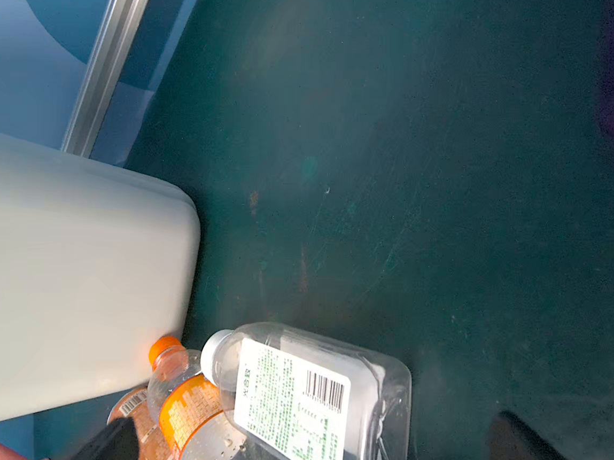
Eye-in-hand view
> To slide the white-labelled bottle @ (317, 395) toward the orange-label bottle @ (192, 404), which way should I push it, right or left, from the camera's view?
A. right
B. left
B
> Reading this photo right to left, which comes first, the orange-label bottle @ (192, 404) or the white-labelled bottle @ (317, 395)?
A. the orange-label bottle
B. the white-labelled bottle
B
